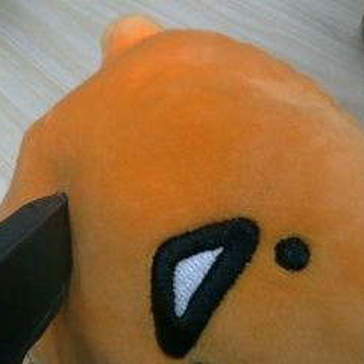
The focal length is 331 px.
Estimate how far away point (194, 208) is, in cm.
7.2
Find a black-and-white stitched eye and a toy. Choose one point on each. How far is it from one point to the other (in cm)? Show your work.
Black-and-white stitched eye: pixel (199, 276), depth ≈ 6.8 cm
Toy: pixel (222, 175), depth ≈ 7.4 cm
Difference across the image ≈ 2.2 cm
Depth difference = 7.4 - 6.8 = 0.6 cm
Total distance = sqrt(difference across the image^2 + depth difference^2) = sqrt(2.2^2 + 0.6^2) = 2.3 cm
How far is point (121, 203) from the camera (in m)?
0.07
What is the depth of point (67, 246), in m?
0.08
